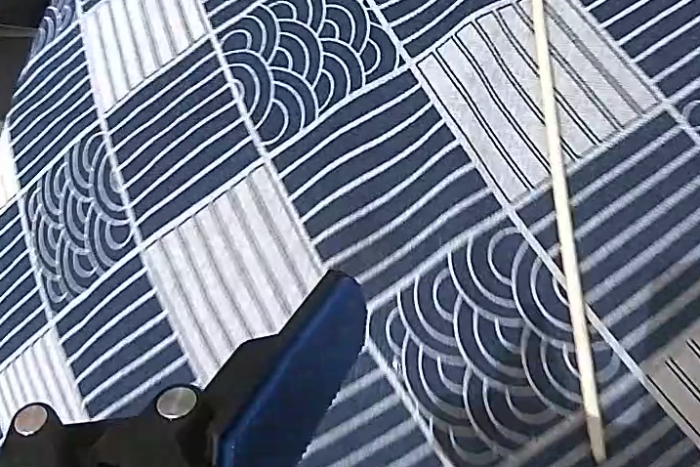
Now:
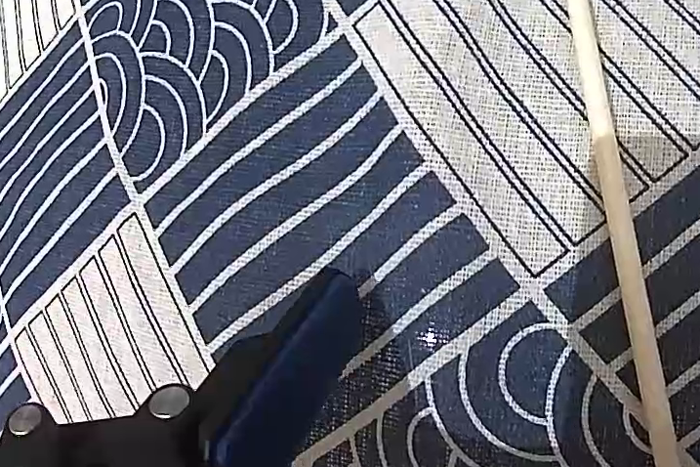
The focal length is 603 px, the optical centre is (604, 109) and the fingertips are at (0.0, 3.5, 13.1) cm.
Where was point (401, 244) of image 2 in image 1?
[438, 182]
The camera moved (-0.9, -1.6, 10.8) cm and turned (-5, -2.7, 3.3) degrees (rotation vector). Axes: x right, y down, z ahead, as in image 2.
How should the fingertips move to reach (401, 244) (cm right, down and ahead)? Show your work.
Match in image 1: (438, 182)
Lens distortion: large, but it has little effect on this depth
Without the rotation = (438, 182) rotated by (5, 2.7, -3.3) degrees = (472, 137)
Parallax in y = 137 - 244 = -107 px
Pixels from centre = 137 - 109 = 28 px
Depth = (focal length * move down - pixels from centre * move ahead) / parallax = (603 * (-1.6) - 28 * 10.8) / (-107) = (-964.8 - 302.4) / (-107) = -1267.2 / (-107) = 11.8 cm
Right of the camera: about -4.3 cm
Down from the camera: about 2.8 cm
Offset = (right, down, depth) - fingertips = (-4.3, 2.8, 11.8) - (0.0, 3.5, 13.1) = (-4.3, -0.7, -1.3) cm
If I closed now, would that point be between the fingertips? maybe
